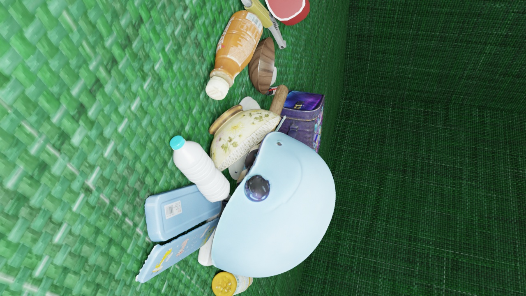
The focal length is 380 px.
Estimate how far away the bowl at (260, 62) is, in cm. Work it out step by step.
Endpoints: (263, 39), (263, 94)
True size ~ 11.7 cm
Size in the image = 94 - 39 = 55 px
Distance from the camera = focal length * true size / size in the image = 380 * 11.7 / 55 = 80.8 cm
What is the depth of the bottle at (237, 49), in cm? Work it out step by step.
Endpoints: (253, 13), (211, 97)
True size ~ 15.0 cm
Size in the image = sqrt((253 - 211)**2 + (97 - 13)**2) = 94 px
Distance from the camera = focal length * true size / size in the image = 380 * 15.0 / 94 = 60.6 cm
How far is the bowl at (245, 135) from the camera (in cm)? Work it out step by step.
Endpoints: (215, 167), (275, 113)
True size ~ 13.5 cm
Size in the image = sqrt((275 - 215)**2 + (167 - 113)**2) = 81 px
Distance from the camera = focal length * true size / size in the image = 380 * 13.5 / 81 = 63.3 cm
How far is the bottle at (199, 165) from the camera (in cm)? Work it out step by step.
Endpoints: (172, 138), (226, 197)
True size ~ 11.8 cm
Size in the image = sqrt((226 - 172)**2 + (197 - 138)**2) = 80 px
Distance from the camera = focal length * true size / size in the image = 380 * 11.8 / 80 = 56.0 cm
